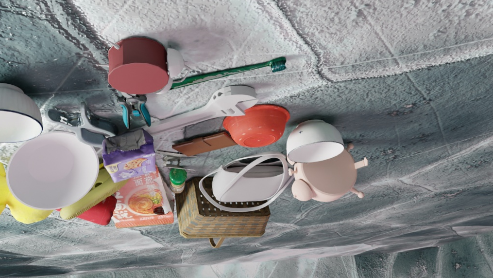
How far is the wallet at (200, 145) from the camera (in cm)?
94.6
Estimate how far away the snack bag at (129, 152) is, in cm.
86.4
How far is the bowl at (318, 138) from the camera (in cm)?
90.4
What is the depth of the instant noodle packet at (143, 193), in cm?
112.0
